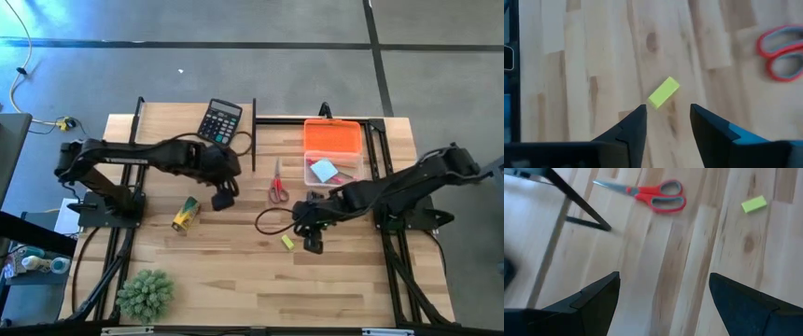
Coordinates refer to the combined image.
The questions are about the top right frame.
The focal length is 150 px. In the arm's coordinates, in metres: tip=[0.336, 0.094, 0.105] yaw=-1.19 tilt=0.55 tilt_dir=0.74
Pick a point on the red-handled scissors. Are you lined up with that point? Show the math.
Red-handled scissors: at (782, 52)
Going straight down, the gripper lands at: (680, 109)
Error right in the image ≈ 0.136 m
Error up in the image ≈ 0.076 m
Image right, in the arm's axes = (cos(yaw), sin(yaw)) = (cos(-1.19), sin(-1.19)) = (0.372, -0.928)
Image up, in the arm's axes = (-sin(yaw), cos(yaw)) = (0.928, 0.372)
Move = error right · image right + error up · image up = 0.136 · (0.372, -0.928) + 0.076 · (0.928, 0.372) = (0.121, -0.098) m
Goal = tip + move = (0.336, 0.094) + (0.121, -0.098) = (0.457, -0.004) m
Length of the move = √(0.121² + (-0.098)²) = 0.156 m
Lined up (within 0.02 m)? 0.156 ≥ 0.02, so no
